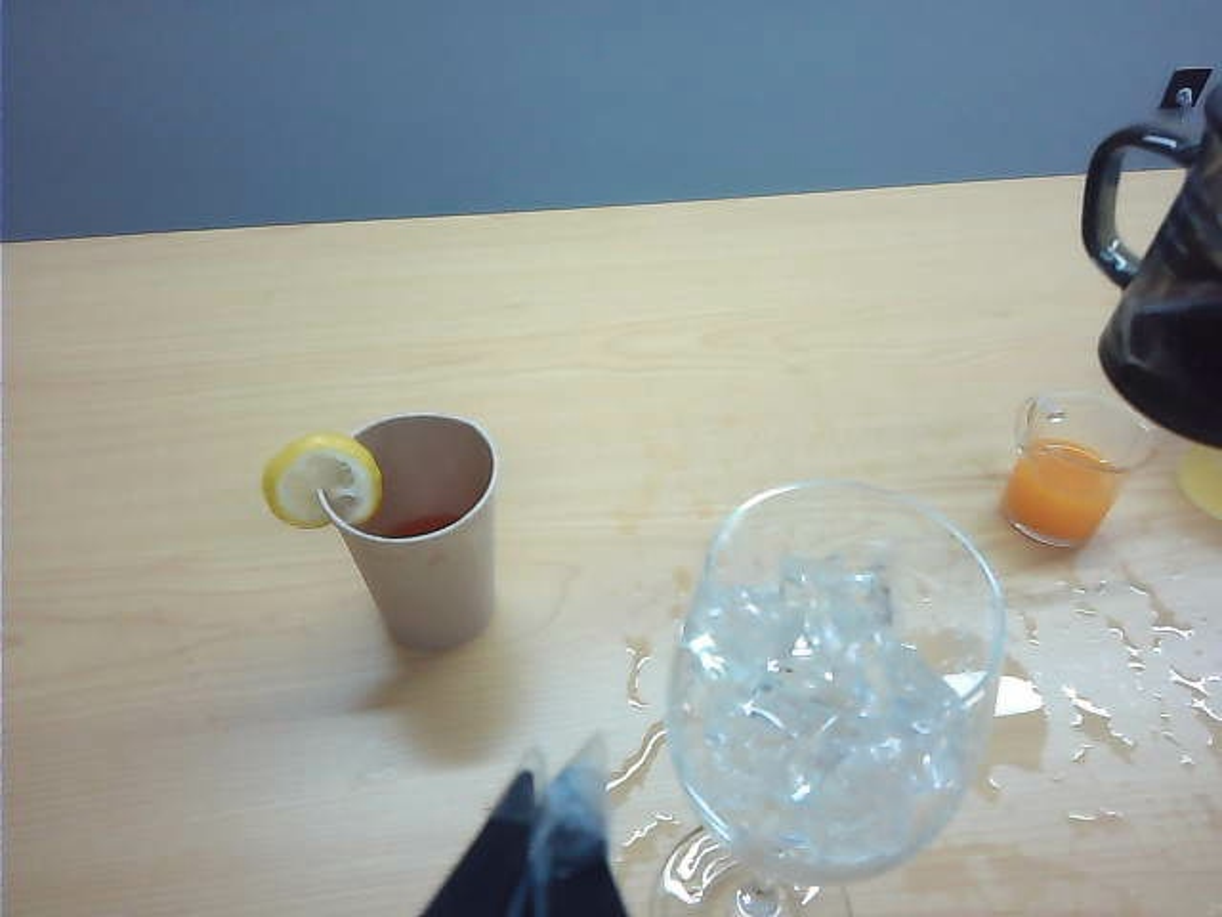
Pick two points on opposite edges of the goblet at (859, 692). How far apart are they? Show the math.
Actual span ≈ 14.2 cm
Edges: (675, 656), (992, 719)
Apparent span = √((992 − 675)² + (719 − 656)²) = 323 px
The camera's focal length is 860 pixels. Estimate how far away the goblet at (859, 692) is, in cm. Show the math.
Distance = focal length × actual span / apparent span = 860 × 14.2 / 323 = 37.8 cm
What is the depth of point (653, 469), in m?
0.496
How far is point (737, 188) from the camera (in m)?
1.489
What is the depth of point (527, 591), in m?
0.432
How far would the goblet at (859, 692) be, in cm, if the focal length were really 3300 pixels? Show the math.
Distance = focal length × actual span / apparent span = 3300 × 14.2 / 323 = 145.1 cm
